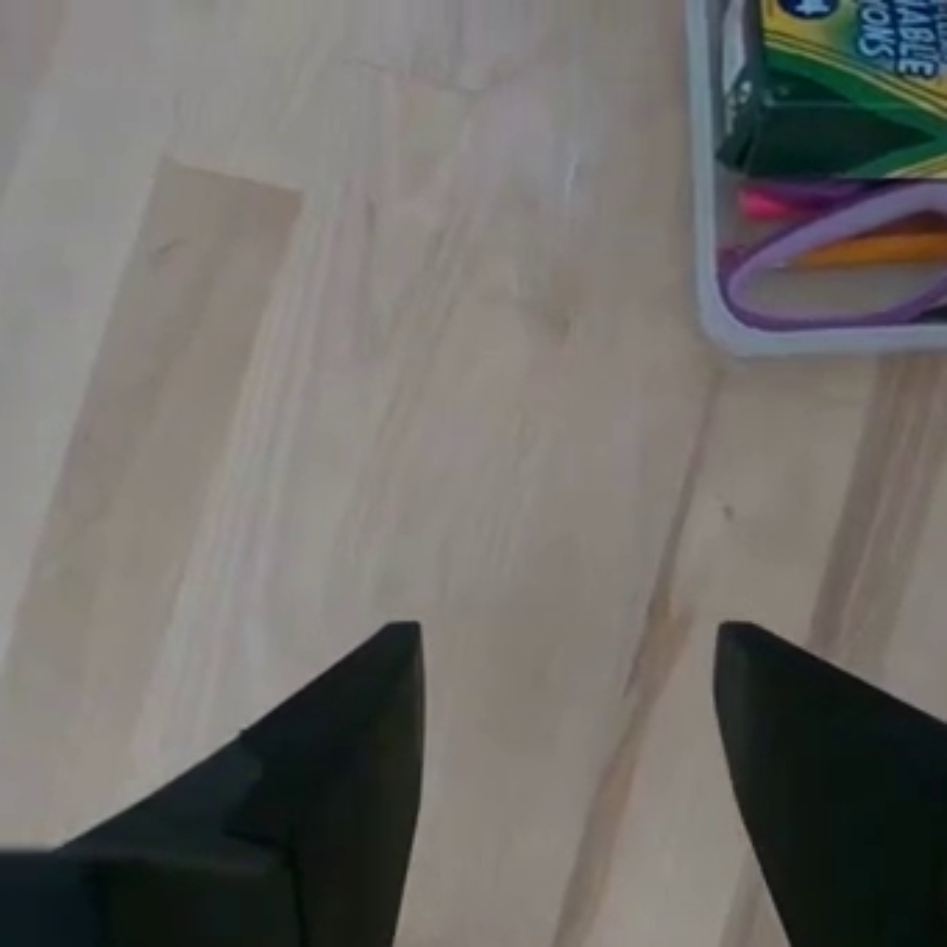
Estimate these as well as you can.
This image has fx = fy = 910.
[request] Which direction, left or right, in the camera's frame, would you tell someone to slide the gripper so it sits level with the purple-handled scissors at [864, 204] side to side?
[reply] right
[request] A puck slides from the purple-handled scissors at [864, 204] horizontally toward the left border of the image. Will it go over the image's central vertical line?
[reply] yes
